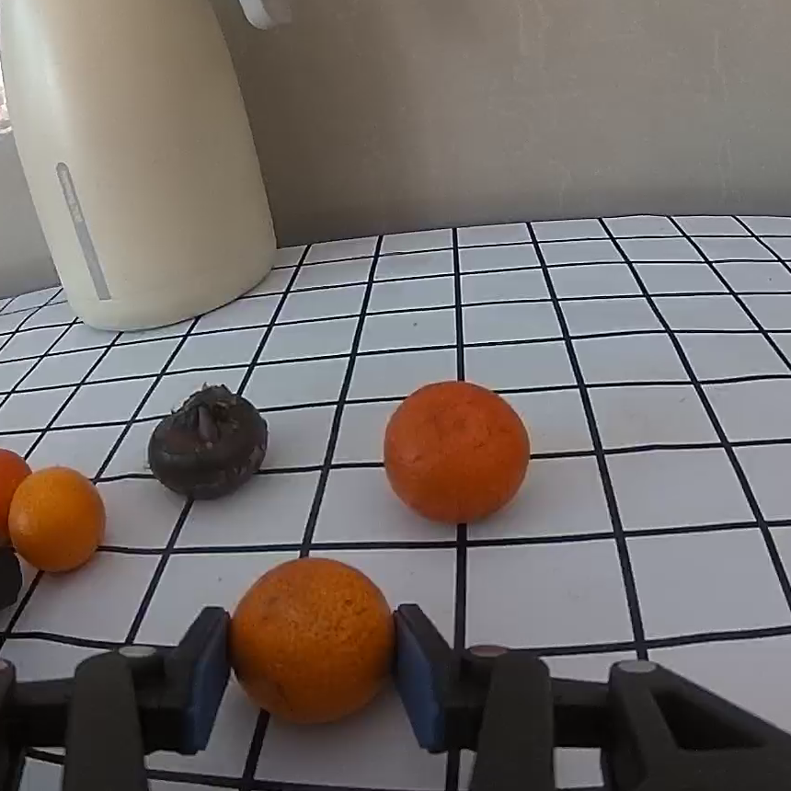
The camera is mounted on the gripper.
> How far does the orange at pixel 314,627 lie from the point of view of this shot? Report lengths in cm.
Maybe 12.6 centimetres.
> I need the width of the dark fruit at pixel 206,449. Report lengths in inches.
1.6 inches
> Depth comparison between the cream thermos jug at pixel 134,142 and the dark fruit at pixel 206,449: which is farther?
My answer is the cream thermos jug.
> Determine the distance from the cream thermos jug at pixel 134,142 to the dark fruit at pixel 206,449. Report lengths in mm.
Approximately 188 millimetres.
